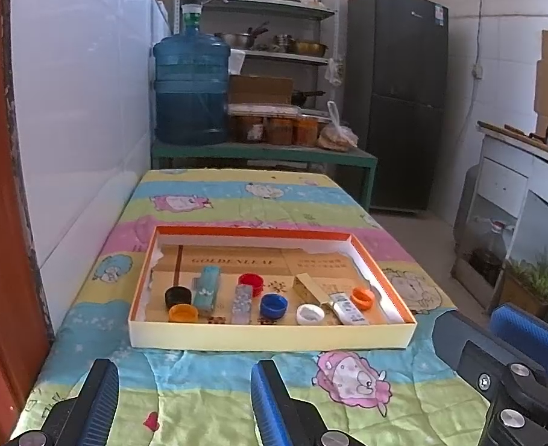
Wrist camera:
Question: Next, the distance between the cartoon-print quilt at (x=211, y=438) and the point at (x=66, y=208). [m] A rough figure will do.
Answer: 0.29

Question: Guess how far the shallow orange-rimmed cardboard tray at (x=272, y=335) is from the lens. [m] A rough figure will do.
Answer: 0.34

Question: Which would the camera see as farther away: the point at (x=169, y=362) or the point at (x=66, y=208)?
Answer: point at (x=66, y=208)

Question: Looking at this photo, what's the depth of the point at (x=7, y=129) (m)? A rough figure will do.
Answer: 0.23

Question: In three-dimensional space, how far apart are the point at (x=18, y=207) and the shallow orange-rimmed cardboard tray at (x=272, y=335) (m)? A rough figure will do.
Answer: 0.26

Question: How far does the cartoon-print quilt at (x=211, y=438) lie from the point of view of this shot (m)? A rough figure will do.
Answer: 0.25

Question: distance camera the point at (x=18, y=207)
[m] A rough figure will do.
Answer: 0.26

